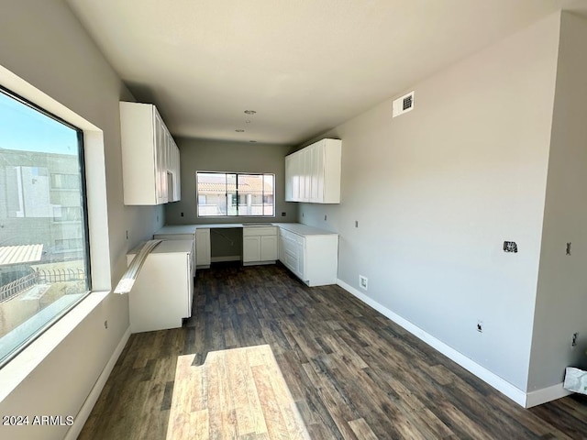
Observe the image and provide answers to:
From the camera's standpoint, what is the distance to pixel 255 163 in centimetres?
645

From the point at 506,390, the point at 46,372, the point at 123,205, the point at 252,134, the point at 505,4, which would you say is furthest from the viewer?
the point at 252,134

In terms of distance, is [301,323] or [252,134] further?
[252,134]

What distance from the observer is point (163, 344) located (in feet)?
9.22

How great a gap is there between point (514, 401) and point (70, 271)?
3.40 meters

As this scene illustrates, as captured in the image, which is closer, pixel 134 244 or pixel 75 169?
pixel 75 169

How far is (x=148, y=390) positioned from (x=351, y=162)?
3.65 m

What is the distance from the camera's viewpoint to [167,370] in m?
2.37

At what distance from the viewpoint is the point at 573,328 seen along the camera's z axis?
211 cm

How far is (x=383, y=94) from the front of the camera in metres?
3.21

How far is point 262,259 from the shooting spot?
5.95 metres

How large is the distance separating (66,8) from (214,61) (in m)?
1.02

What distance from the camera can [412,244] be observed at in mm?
3037

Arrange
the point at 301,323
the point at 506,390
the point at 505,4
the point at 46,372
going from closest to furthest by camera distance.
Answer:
the point at 46,372
the point at 505,4
the point at 506,390
the point at 301,323

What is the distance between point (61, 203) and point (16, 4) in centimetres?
116

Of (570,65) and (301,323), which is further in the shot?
(301,323)

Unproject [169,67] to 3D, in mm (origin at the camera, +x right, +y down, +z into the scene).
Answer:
(-1142, -1403, 2553)

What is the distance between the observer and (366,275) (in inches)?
153

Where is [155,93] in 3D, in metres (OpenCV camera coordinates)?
(-1.60, -1.46, 3.23)

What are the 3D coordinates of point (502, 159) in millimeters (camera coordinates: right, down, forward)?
(1582, -455, 2105)

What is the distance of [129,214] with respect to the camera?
303cm

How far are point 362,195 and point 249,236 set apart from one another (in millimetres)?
2731

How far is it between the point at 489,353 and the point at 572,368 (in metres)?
0.56
